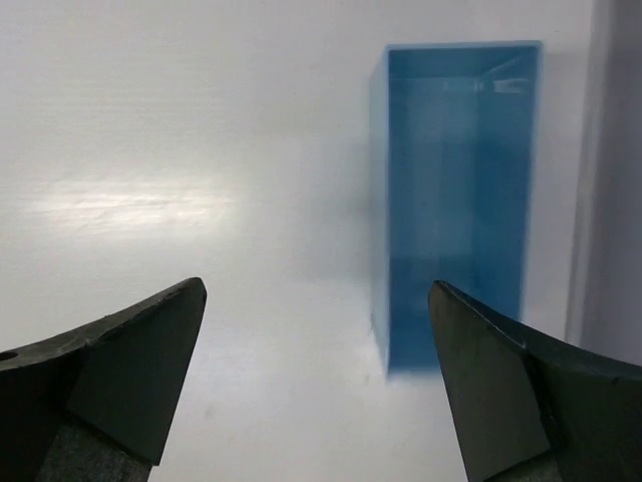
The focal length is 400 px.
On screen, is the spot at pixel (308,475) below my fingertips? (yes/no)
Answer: yes
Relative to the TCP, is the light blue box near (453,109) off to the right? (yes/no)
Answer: yes
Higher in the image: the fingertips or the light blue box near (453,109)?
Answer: the light blue box near (453,109)
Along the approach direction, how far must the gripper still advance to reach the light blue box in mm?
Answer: 141 millimetres
